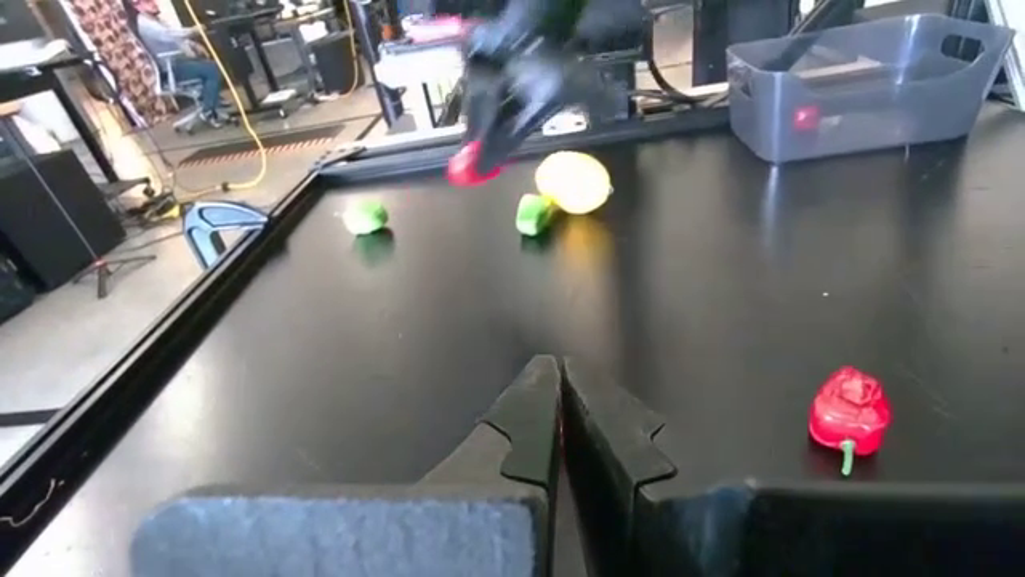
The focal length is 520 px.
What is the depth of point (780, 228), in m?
0.375
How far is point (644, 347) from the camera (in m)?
0.296
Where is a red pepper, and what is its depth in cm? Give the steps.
Position in the image: (849, 422)
Endpoints: (819, 442), (882, 390)
Apparent size = sqrt((882 - 819)^2 + (442 - 390)^2) = 82 px
True size: about 3.4 cm
Distance from the camera = focal length * true size / apparent size = 520 * 3.4 / 82 = 21.6 cm
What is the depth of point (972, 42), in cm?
44.5
